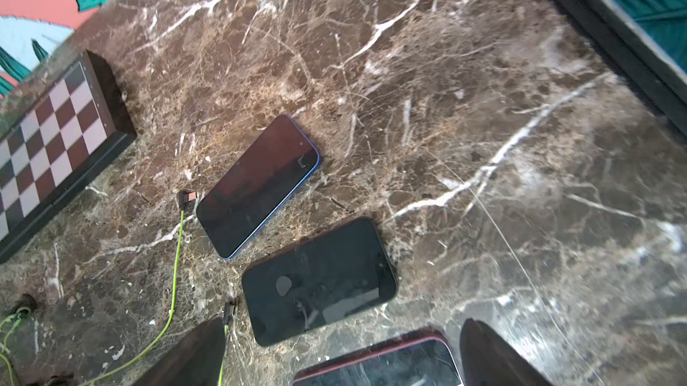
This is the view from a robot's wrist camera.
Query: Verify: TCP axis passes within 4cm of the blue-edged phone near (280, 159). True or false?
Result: false
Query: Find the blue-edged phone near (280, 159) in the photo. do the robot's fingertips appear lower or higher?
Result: lower
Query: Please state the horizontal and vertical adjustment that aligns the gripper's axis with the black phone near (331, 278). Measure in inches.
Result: 0.4in to the left; 3.7in down
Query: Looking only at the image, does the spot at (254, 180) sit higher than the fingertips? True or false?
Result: true
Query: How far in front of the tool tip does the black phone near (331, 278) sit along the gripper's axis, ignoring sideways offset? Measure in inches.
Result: 4.6in
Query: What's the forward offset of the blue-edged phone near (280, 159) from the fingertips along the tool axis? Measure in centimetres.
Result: 19.3cm
